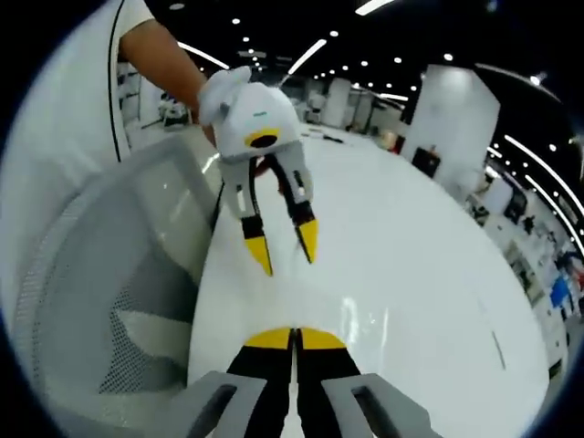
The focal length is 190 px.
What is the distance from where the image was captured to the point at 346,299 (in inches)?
9.95

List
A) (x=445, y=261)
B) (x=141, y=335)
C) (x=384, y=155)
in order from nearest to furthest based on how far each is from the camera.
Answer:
(x=141, y=335) < (x=445, y=261) < (x=384, y=155)

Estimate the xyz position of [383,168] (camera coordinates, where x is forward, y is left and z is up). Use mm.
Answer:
(866, -463, 321)

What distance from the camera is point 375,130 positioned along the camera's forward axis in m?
3.925

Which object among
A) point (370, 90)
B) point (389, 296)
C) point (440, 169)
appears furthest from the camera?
point (370, 90)

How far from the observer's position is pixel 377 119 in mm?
3761

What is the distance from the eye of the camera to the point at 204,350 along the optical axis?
0.162 m

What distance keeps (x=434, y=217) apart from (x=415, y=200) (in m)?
0.108

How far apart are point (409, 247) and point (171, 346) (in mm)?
470

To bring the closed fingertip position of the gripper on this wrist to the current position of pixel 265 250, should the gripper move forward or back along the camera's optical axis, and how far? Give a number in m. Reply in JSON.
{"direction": "forward", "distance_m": 0.074}

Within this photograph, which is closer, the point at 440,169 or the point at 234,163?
the point at 234,163

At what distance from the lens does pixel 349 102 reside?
153.69 inches

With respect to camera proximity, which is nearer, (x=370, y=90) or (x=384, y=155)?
(x=384, y=155)

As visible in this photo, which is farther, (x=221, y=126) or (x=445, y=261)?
(x=445, y=261)

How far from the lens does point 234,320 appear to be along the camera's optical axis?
19.9 cm

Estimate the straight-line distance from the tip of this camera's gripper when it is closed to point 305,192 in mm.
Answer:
116

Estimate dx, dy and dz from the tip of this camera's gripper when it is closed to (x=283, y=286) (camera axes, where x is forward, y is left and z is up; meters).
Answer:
(0.124, 0.024, -0.019)

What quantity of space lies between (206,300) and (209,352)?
67mm

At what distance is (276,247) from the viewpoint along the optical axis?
0.303 metres

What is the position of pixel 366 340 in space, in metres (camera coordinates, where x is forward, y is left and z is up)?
(0.206, -0.095, -0.141)

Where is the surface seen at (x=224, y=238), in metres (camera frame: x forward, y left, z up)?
(0.294, 0.109, -0.012)

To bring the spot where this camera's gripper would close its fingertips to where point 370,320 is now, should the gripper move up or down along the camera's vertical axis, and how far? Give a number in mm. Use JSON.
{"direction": "down", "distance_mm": 68}

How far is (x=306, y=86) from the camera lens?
3.818m

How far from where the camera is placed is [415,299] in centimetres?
26.9

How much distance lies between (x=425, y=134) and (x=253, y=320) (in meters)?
2.877

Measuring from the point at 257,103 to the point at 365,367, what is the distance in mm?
288

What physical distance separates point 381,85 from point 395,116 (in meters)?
0.953
